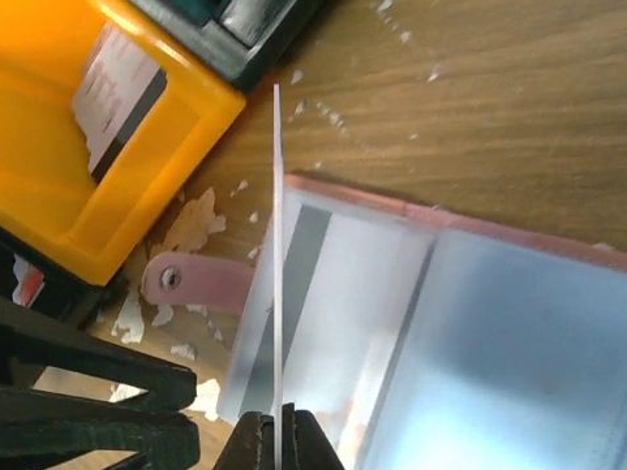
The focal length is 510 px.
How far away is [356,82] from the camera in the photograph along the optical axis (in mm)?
203

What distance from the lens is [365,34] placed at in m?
0.204

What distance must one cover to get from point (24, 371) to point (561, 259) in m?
0.178

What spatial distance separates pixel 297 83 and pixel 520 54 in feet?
0.301

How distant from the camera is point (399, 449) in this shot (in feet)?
0.539

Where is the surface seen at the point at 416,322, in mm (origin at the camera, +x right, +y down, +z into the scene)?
(33, 28, 167)

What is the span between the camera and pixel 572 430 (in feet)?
0.443

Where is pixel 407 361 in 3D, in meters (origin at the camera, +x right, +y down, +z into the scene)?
(0.030, 0.041, 0.166)

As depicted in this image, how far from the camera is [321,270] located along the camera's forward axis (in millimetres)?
196

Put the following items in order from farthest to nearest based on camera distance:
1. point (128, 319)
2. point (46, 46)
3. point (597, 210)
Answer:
1. point (46, 46)
2. point (128, 319)
3. point (597, 210)

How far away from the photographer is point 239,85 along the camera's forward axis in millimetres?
197

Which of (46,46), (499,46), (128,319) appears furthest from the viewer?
(46,46)

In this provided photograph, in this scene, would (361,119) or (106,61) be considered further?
(106,61)

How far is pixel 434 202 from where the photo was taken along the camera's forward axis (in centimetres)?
17.3

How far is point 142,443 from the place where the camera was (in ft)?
0.449

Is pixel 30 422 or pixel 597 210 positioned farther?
pixel 597 210

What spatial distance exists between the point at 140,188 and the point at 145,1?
7.5 cm

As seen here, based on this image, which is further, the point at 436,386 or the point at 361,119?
the point at 361,119

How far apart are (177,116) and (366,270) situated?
97 millimetres

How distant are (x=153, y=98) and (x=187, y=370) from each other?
0.488 ft

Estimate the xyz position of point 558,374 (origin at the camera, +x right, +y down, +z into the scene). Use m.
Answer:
(0.066, 0.038, 0.139)

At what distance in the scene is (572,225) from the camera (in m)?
0.146

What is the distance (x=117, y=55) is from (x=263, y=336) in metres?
0.187
